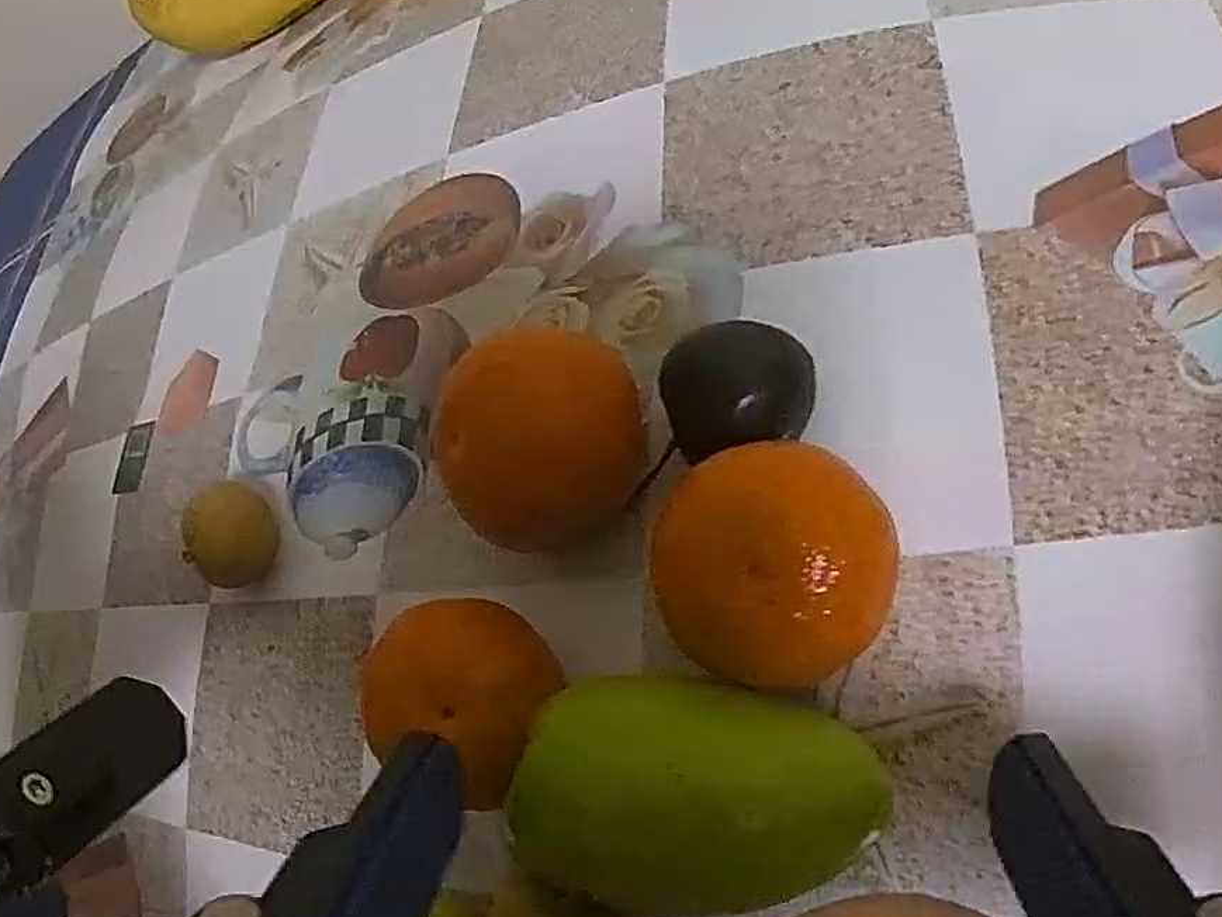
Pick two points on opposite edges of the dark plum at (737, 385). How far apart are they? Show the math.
Actual span ≈ 2.7 cm
Endpoints: (662, 405), (815, 366)
Span in the image = √((815 − 662)² + (405 − 366)²) = 158 px
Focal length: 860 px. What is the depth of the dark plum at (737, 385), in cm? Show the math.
Depth = focal length × actual span / span in the image = 860 × 2.7 / 158 = 14.7 cm
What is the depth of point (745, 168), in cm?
17.7
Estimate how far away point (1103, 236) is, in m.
0.142
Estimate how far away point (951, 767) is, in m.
0.129
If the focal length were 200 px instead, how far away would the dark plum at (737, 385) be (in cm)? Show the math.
Depth = focal length × actual span / span in the image = 200 × 2.7 / 158 = 3.4 cm
